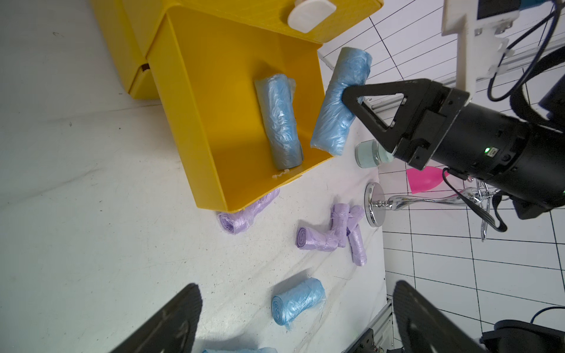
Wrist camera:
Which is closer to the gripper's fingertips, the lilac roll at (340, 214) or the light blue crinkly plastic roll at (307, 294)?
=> the light blue crinkly plastic roll
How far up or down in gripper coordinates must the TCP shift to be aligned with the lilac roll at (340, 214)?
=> 0.203 m down
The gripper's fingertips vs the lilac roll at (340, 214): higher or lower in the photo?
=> lower
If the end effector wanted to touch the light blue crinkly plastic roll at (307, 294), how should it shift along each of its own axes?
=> 0.028 m right, 0.248 m down and 0.165 m forward
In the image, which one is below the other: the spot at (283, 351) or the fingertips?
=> the spot at (283, 351)
